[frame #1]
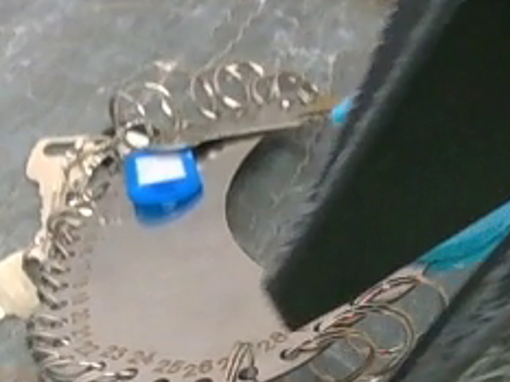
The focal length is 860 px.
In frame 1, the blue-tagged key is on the left.
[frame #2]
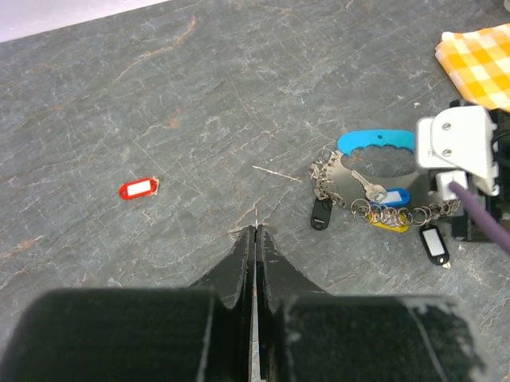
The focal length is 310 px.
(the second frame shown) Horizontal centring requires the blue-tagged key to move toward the left.
